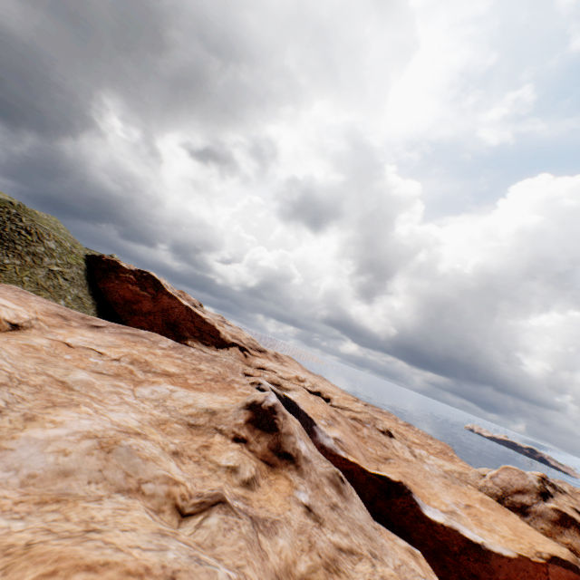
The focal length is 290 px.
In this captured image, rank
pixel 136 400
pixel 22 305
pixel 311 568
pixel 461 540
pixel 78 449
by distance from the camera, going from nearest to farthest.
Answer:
pixel 78 449
pixel 311 568
pixel 136 400
pixel 461 540
pixel 22 305

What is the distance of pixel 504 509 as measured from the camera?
86.5 ft

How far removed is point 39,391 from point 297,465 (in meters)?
12.8

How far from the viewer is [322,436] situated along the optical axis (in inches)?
950

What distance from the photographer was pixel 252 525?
10156mm

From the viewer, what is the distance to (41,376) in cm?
1322

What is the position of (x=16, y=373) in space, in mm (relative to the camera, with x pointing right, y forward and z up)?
(-11527, 12234, -3536)

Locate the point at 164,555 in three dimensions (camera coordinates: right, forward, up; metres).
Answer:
(-2.69, 6.21, -5.69)

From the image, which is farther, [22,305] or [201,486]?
[22,305]

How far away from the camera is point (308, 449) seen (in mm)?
19234

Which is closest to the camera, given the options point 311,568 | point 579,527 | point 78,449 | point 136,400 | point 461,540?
point 78,449

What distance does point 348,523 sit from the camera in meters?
14.8

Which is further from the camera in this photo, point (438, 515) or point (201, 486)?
point (438, 515)

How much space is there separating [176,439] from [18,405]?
6.68m

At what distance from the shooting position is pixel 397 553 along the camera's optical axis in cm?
1498

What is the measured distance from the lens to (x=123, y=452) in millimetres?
10117

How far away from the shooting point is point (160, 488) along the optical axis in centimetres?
965

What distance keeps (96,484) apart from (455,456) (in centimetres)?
5903

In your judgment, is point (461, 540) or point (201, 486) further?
point (461, 540)

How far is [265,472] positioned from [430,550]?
15.3 metres

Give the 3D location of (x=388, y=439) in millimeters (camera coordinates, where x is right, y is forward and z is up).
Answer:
(11645, 34344, -17655)

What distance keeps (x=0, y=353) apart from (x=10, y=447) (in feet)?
21.2

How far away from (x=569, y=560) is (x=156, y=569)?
3061cm
